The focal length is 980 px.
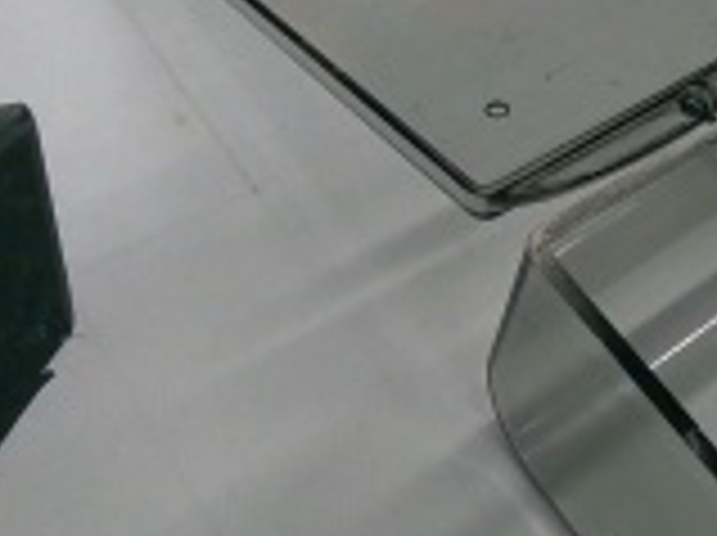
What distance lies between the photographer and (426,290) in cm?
14.7

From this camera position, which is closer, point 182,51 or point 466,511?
point 466,511

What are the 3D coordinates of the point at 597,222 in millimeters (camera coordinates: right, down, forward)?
(26, -5, 104)

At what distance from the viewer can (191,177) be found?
6.04 inches

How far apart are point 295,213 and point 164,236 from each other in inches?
0.76

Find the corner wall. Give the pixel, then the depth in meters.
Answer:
[597, 389], 0.101 meters

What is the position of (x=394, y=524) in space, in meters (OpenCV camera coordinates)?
(0.005, 0.033, 0.131)

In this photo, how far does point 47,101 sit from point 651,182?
0.321ft

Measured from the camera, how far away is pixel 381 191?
0.506 feet

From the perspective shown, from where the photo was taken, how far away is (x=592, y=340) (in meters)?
0.096

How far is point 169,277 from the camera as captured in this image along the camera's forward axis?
14.5cm

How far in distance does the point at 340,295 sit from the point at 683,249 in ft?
0.180

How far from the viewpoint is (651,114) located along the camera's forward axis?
10.9cm

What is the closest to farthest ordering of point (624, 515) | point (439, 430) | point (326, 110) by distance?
point (624, 515) → point (439, 430) → point (326, 110)

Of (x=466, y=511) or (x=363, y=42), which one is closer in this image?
(x=466, y=511)

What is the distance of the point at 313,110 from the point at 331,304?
0.035m

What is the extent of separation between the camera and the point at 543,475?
12.8cm

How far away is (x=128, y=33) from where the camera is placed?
0.165 m
